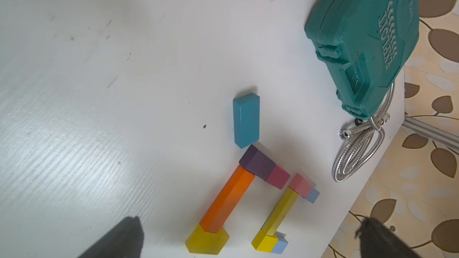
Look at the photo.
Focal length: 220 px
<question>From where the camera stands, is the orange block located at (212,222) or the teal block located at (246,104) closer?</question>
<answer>It looks like the teal block is nearer.</answer>
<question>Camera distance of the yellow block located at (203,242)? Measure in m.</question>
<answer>I'd say 0.293m.</answer>
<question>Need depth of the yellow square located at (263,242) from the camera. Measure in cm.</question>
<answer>I'd estimate 40.6cm.</answer>
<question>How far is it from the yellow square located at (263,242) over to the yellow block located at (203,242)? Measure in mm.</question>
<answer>~157mm</answer>
